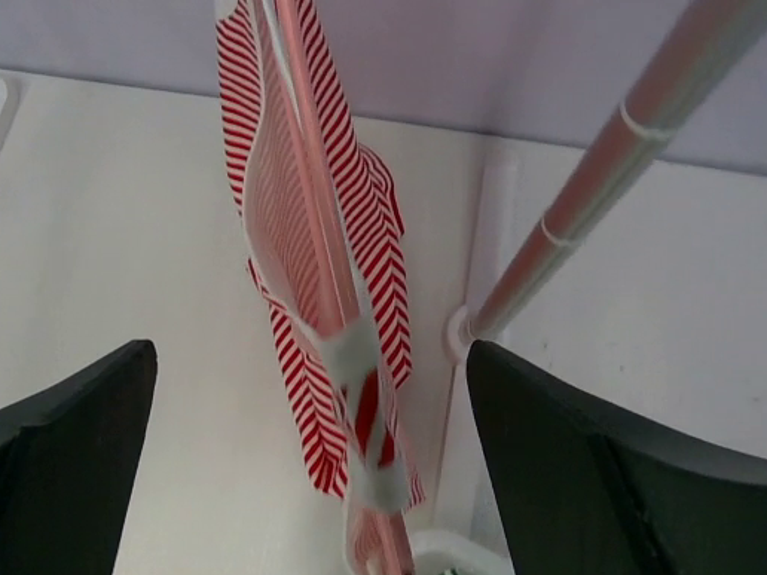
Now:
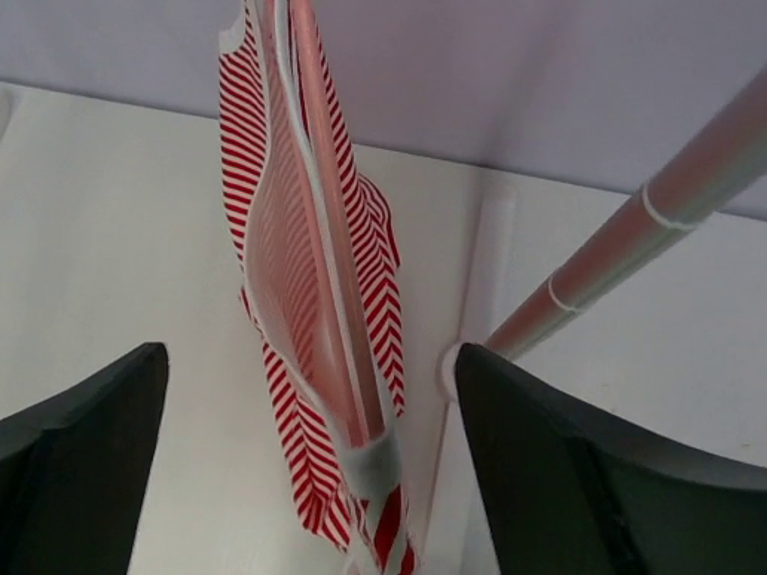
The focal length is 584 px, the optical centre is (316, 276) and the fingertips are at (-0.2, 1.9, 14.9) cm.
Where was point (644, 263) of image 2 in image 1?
[628, 186]
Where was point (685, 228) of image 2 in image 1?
[663, 136]
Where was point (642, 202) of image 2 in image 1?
[621, 115]
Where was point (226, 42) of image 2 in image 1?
[222, 7]
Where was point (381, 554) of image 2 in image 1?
[361, 440]
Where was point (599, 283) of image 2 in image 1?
[588, 210]
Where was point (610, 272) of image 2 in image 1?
[597, 197]
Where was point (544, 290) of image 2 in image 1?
[538, 229]
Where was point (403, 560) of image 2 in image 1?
[383, 444]
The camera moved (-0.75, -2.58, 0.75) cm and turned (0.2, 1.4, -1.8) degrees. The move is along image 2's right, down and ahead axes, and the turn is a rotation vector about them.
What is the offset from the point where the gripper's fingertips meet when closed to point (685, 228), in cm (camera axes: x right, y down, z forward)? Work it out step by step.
In image 1: (663, 136)
Lens distortion: small
With the camera's turn undone = (663, 136) rotated by (-0.2, -1.4, 1.8) degrees = (648, 151)
Disparity in y = 151 - 228 = -77 px
Pixels from centre = 151 - 276 = -125 px
Depth = (focal length * move down - pixels from centre * move ahead) / disparity = (584 * (-2.58) - (-125) * 0.75) / (-77) = (-1506.72 - (-93.75)) / (-77) = -1412.97 / (-77) = 18.4 cm
Right of the camera ≈ 11.8 cm
Down from the camera ≈ -1.6 cm
Offset = (right, down, depth) - fingertips = (11.8, -1.6, 18.4) - (-0.2, 1.9, 14.9) = (12.0, -3.5, 3.5) cm
Between the fingers? no
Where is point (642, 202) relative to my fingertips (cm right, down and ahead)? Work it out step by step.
In image 1: (621, 115)
Lens distortion: small
With the camera's turn undone = (621, 115) rotated by (-0.2, -1.4, 1.8) degrees = (608, 128)
Disparity in y = 128 - 202 = -74 px
Pixels from centre = 128 - 276 = -148 px
Depth = (focal length * move down - pixels from centre * move ahead) / disparity = (584 * (-2.58) - (-148) * 0.75) / (-74) = (-1506.72 - (-111)) / (-74) = -1395.72 / (-74) = 18.9 cm
Right of the camera = (x - centre x) * depth / focal length = (642 - 316) * 18.9 / 584 = 10.6 cm
Down from the camera = (y - centre y) * depth / focal length = (202 - 276) * 18.9 / 584 = -2.4 cm
Offset = (right, down, depth) - fingertips = (10.6, -2.4, 18.9) - (-0.2, 1.9, 14.9) = (10.8, -4.3, 4.0) cm
Between the fingers? no
